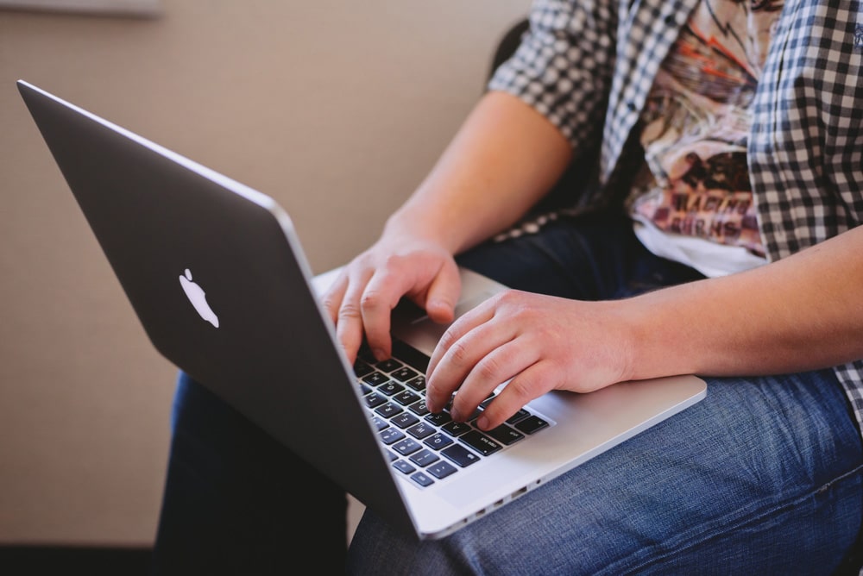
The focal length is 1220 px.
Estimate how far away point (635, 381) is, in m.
0.82
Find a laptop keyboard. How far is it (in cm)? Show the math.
Pixel: (425, 428)
Opposite edges: (354, 372), (495, 453)
Size in pixels = sqrt((495 - 354)^2 + (453 - 372)^2) = 163 px
True size: about 10.5 cm
Depth = focal length * true size / size in pixels = 1220 * 10.5 / 163 = 78.6 cm
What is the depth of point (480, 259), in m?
1.04
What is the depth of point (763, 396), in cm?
84.0
